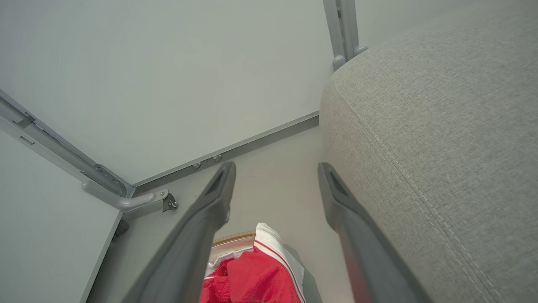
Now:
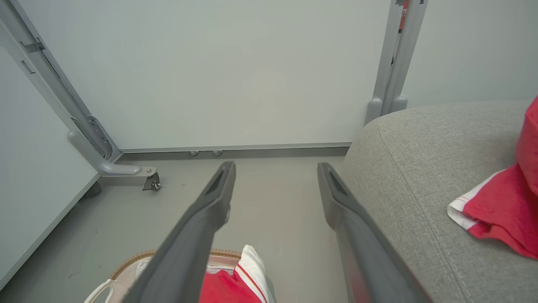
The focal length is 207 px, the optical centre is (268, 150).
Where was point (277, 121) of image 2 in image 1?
[257, 110]
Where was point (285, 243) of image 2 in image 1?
[299, 213]
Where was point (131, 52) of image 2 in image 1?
[108, 95]
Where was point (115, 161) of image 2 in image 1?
[131, 196]
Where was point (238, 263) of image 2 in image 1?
[254, 239]
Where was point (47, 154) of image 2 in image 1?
[70, 208]
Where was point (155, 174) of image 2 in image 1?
[169, 195]
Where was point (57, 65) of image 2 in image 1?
[51, 130]
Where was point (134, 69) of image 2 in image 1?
[116, 109]
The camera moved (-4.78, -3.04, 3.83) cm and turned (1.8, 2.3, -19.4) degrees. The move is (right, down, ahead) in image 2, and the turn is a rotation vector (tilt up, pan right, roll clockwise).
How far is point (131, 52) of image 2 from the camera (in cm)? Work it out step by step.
Match in image 1: (108, 95)
Lens distortion: small
Corrected for the turn = (108, 95) rotated by (-1.8, -2.3, 19.4) degrees = (124, 48)
Shift in x = 124 − 131 = -7 px, too small to triangulate
Estimated depth ≈ 56.6 cm
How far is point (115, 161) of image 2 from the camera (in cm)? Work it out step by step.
Match in image 1: (131, 196)
Lens distortion: small
Corrected for the turn = (131, 196) rotated by (-1.8, -2.3, 19.4) degrees = (109, 153)
Shift in y = 153 − 161 = -8 px, too small to triangulate
Estimated depth ≈ 81.0 cm
